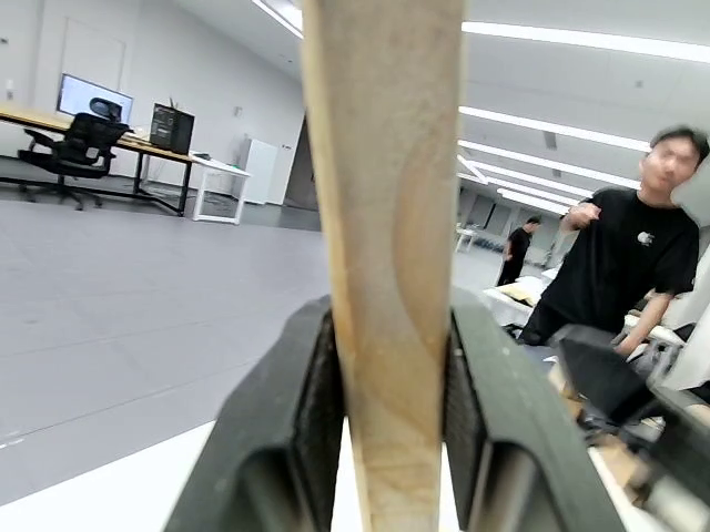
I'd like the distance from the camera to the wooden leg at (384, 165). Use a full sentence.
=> Measured from the camera, the wooden leg at (384, 165) is 0.059 meters away.
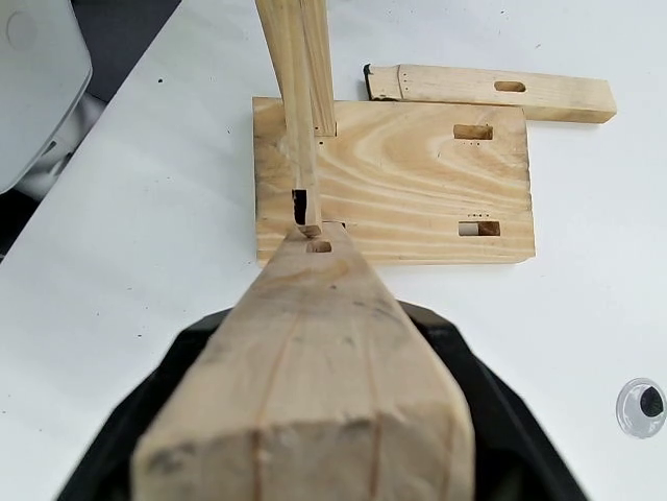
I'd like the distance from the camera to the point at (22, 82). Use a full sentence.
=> Measured from the camera, the point at (22, 82) is 0.184 meters away.
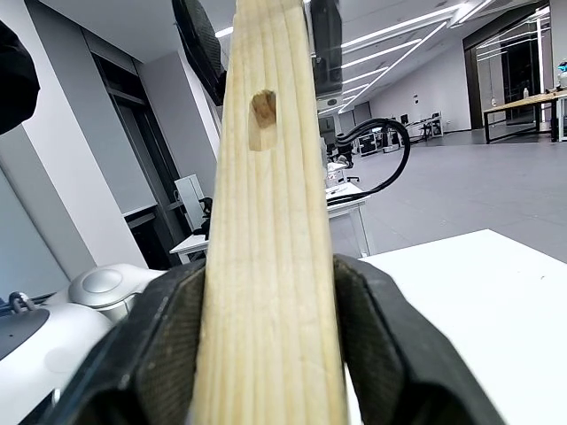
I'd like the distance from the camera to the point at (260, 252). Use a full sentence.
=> Measured from the camera, the point at (260, 252) is 0.083 meters away.
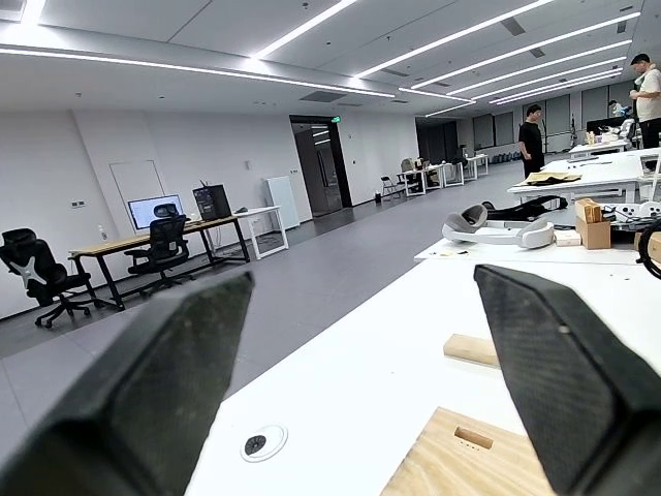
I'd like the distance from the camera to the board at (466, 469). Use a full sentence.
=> Measured from the camera, the board at (466, 469) is 0.287 meters away.
